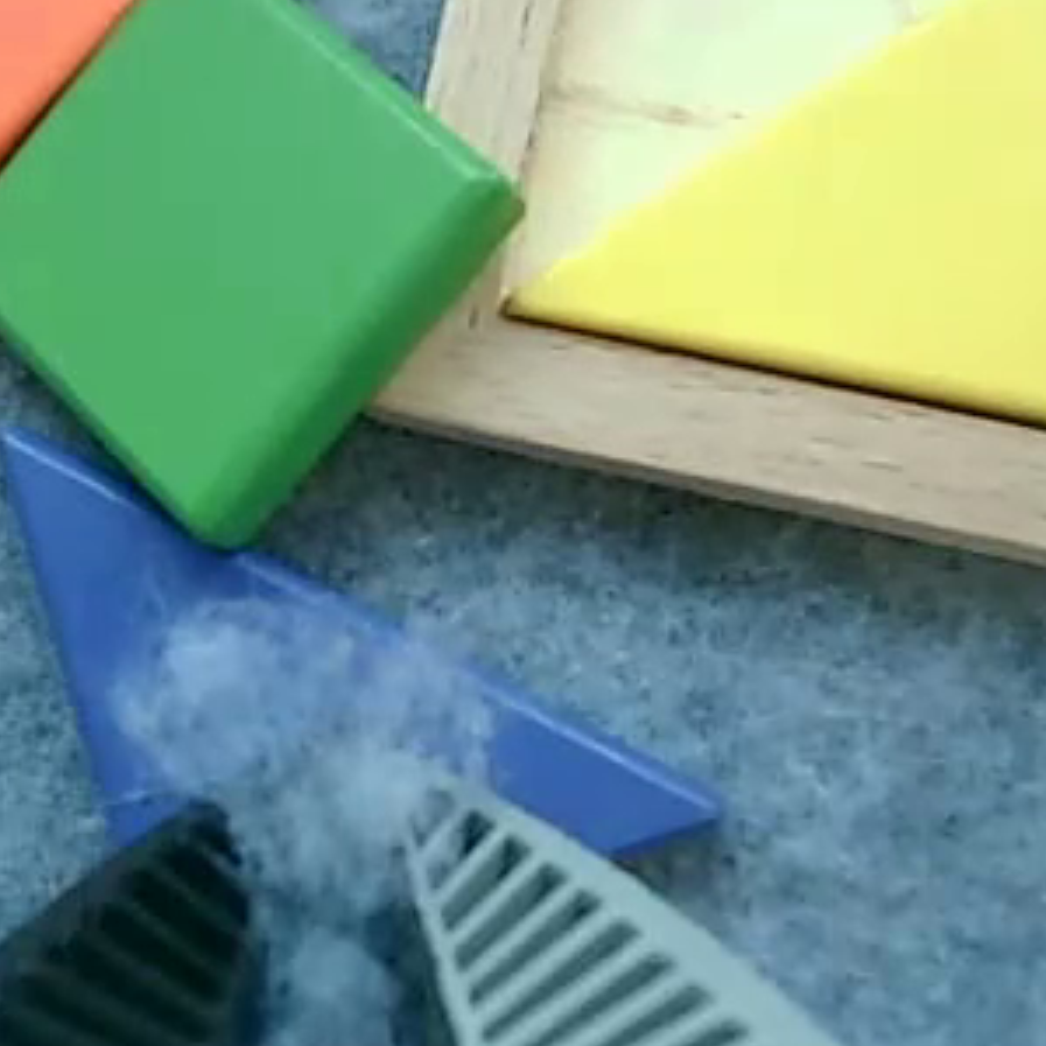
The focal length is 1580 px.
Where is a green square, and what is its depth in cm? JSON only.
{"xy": [236, 225], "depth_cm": 11.9}
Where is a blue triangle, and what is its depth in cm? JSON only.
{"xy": [117, 564], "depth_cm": 12.4}
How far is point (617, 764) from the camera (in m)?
0.122
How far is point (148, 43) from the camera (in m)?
0.123
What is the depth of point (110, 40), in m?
0.125
